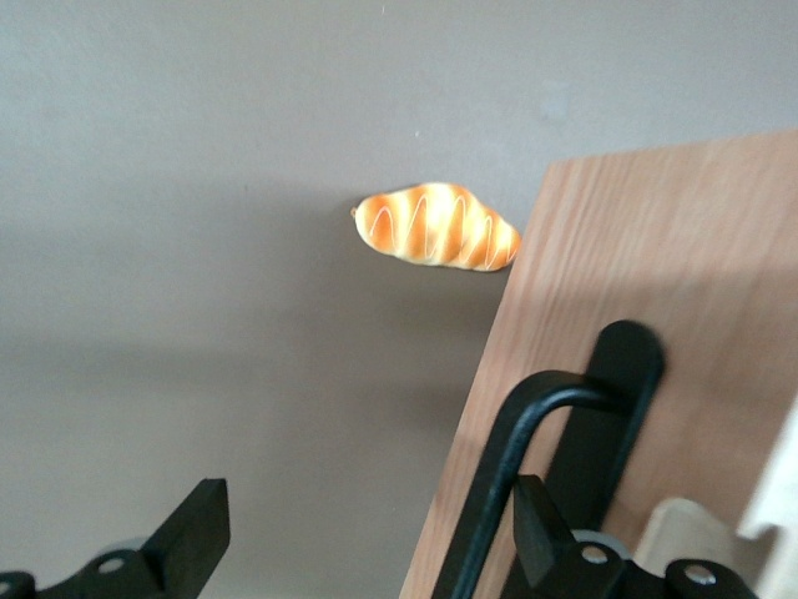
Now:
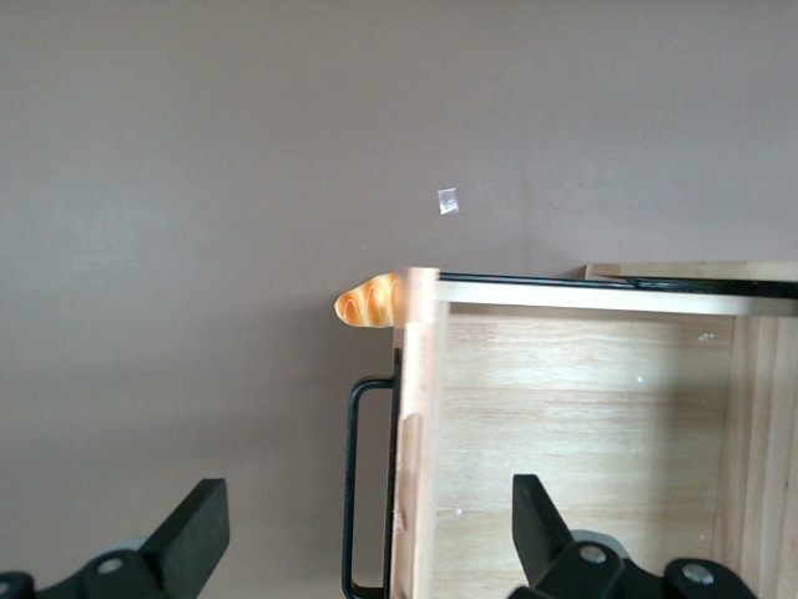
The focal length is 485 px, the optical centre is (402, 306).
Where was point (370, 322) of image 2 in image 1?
[407, 251]
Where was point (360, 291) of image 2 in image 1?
[405, 200]
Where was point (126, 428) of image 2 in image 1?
out of view
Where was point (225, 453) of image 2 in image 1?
[123, 405]
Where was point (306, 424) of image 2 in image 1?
[264, 383]
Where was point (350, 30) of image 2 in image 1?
out of view
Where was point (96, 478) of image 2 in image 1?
out of view
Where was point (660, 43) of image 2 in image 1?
out of view
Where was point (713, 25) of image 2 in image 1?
out of view
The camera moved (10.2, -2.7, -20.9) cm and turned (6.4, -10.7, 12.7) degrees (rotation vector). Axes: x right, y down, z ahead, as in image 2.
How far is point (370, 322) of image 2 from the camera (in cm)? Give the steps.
Same point in image 1: (407, 251)
Lens distortion: small
With the camera's turn undone = (407, 251) rotated by (-6.4, 10.7, -12.7) degrees = (491, 295)
Shift in x = 491 - 370 = 121 px
Pixels from centre = 491 - 402 = 89 px
Depth = (focal length * move right - pixels from centre * move ahead) / shift = (485 * 10.2 - 89 * (-20.9)) / 121 = (4947 - (-1860.1)) / 121 = 6807.1 / 121 = 56.3 cm
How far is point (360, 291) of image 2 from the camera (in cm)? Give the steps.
Same point in image 1: (405, 200)
Lens distortion: small
With the camera's turn undone = (405, 200) rotated by (-6.4, 10.7, -12.7) degrees = (478, 246)
Shift in x = 478 - 360 = 118 px
Pixels from centre = 478 - 402 = 76 px
Depth = (focal length * move right - pixels from centre * move ahead) / shift = (485 * 10.2 - 76 * (-20.9)) / 118 = (4947 - (-1588.4)) / 118 = 6535.4 / 118 = 55.4 cm
